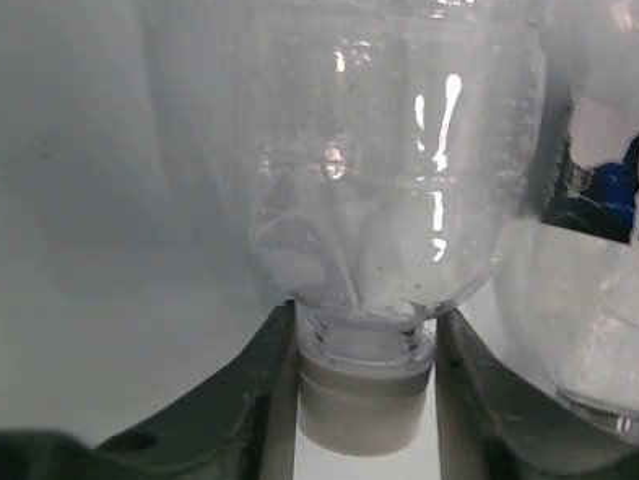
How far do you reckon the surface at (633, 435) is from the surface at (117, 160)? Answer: 14.6 centimeters
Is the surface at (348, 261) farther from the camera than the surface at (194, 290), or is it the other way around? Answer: The surface at (194, 290)
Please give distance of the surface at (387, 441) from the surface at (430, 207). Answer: 5.0 centimeters
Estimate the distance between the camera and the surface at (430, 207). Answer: 12.0 centimeters
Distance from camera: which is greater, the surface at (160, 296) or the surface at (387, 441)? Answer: The surface at (160, 296)
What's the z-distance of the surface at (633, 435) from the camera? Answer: 16.0 centimeters
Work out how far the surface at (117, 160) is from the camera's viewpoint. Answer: 14.5 centimeters
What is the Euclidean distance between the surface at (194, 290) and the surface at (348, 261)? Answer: 4.9 centimeters
